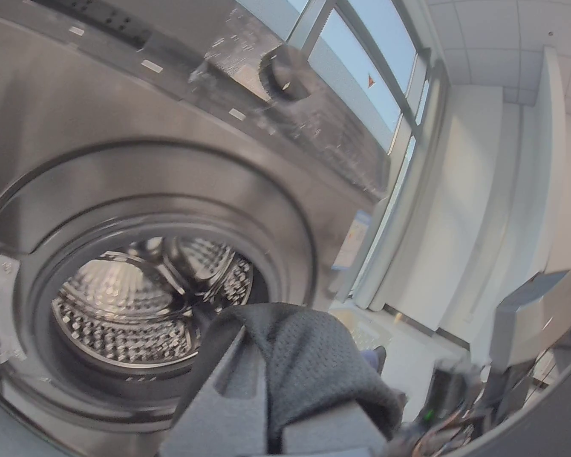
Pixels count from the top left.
(1) Is distance camera to pixel x=321, y=23 smaller than 200 cm?
(A) Yes
(B) No
Solution: (A) Yes
(2) Which is farther out, pixel x=296, y=72 or pixel x=275, y=22?
(A) pixel x=275, y=22
(B) pixel x=296, y=72
Solution: (A) pixel x=275, y=22
(3) State how much farther from the camera pixel x=338, y=154 is than pixel x=249, y=61.
(A) 42.3 cm
(B) 17.9 cm
(C) 27.5 cm
(D) 11.7 cm
Solution: (D) 11.7 cm
(4) 100 cm — is pixel x=367, y=293 closer than that to the camera?
(A) Yes
(B) No
Solution: (B) No
(5) Less than 100 cm from the camera: is that where pixel x=429, y=157 is?
(A) No
(B) Yes
Solution: (A) No
(6) What's the distance between pixel x=275, y=22 and pixel x=338, y=154?
(A) 181.6 cm
(B) 115.8 cm
(C) 446.4 cm
(D) 284.7 cm
Solution: (B) 115.8 cm
